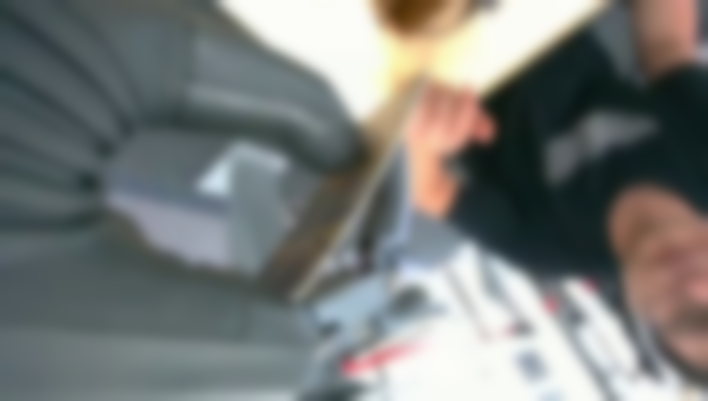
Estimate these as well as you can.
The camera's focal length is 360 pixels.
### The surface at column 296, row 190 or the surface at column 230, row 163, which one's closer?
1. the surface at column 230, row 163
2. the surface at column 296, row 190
1

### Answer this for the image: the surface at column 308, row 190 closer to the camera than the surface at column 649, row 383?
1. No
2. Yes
1

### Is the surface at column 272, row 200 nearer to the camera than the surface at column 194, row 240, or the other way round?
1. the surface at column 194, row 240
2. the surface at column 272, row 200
2

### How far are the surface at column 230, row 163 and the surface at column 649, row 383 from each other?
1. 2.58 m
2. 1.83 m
2

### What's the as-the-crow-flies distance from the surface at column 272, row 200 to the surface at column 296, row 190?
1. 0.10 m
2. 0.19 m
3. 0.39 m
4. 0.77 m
3

